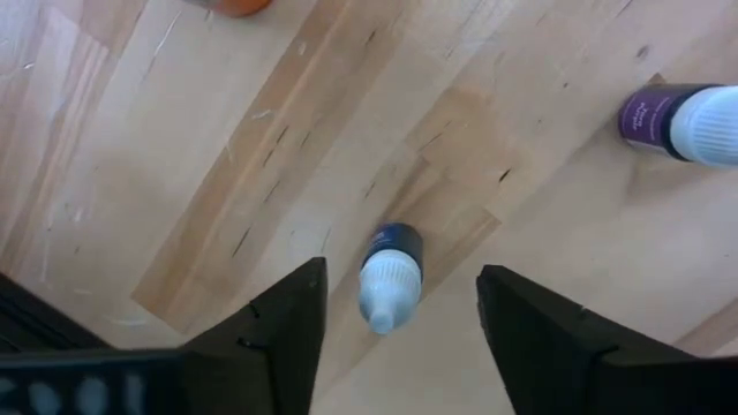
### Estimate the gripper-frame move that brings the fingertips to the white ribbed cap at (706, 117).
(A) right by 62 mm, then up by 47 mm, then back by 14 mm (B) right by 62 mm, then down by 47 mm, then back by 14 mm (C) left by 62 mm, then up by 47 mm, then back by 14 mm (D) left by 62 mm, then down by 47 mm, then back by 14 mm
(A)

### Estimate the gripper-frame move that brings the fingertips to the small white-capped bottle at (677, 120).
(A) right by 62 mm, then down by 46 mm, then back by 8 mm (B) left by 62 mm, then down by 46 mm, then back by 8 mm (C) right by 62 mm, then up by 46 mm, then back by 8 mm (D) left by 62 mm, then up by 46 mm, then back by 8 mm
(C)

